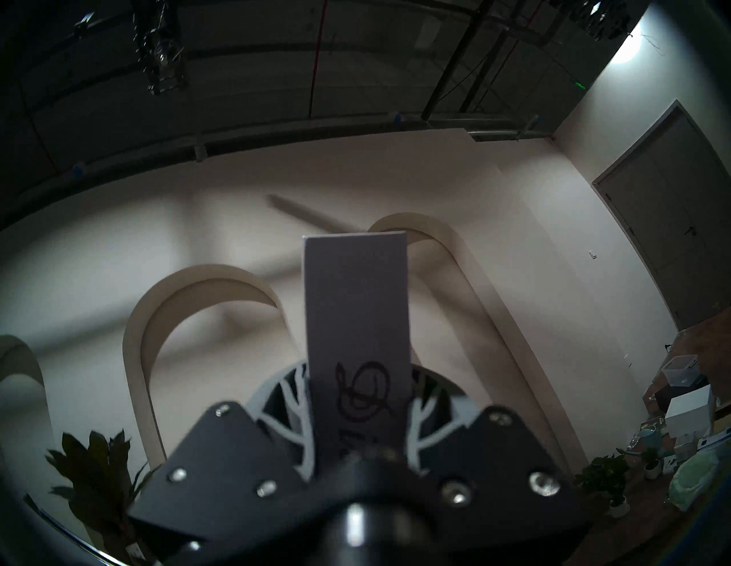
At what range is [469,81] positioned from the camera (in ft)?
12.357

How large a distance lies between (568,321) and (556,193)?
1787 millimetres

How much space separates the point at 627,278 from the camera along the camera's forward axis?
2.509 m

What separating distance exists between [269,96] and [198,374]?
3.375m

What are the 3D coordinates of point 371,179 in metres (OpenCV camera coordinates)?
(0.069, -0.743, 1.960)

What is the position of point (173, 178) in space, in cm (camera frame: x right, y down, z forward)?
(-119.1, -66.6, 160.9)

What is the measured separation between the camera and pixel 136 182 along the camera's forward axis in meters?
1.539

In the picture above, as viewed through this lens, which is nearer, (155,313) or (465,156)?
(155,313)

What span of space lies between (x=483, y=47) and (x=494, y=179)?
280.3cm

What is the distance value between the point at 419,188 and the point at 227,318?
1.566 metres

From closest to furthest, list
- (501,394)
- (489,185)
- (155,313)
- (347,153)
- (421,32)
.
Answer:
(155,313), (501,394), (347,153), (489,185), (421,32)

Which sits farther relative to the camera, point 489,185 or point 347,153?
point 489,185

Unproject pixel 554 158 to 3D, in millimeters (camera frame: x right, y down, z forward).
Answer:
(2465, -1600, 3200)

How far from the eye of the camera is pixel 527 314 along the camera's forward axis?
1738 millimetres

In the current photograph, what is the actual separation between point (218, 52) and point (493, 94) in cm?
461.7

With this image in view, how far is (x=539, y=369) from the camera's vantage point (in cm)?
160.8

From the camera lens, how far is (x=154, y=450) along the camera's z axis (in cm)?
108.8

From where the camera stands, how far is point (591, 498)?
4.162 feet

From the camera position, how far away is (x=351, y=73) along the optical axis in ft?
11.342

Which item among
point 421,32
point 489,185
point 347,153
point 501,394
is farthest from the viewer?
point 421,32

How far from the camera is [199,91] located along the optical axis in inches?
106.31

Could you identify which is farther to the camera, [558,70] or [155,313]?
[558,70]

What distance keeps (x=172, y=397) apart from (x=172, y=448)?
0.811ft
